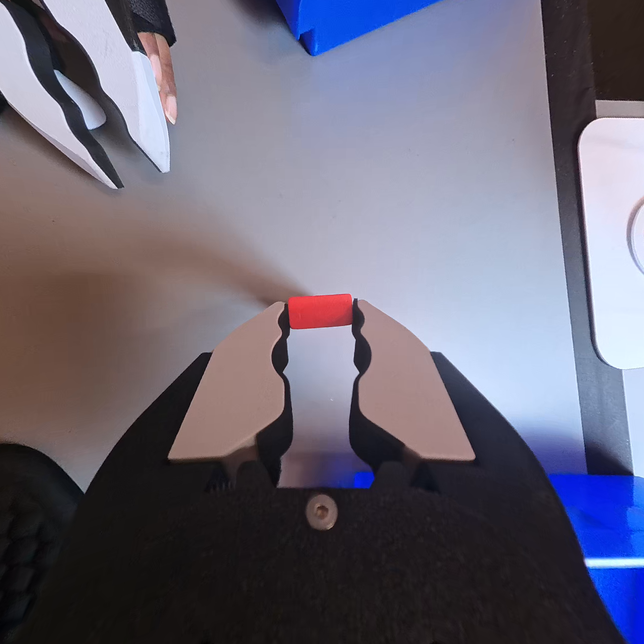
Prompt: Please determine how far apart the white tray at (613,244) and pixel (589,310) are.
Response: 2.5 in

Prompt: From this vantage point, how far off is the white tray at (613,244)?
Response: 9.6 in

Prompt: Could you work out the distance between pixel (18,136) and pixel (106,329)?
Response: 5.8 in

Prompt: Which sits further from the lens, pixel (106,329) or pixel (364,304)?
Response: Pixel (106,329)

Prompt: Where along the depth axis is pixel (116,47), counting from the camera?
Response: 5.3 in

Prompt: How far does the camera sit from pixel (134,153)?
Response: 7.8 in

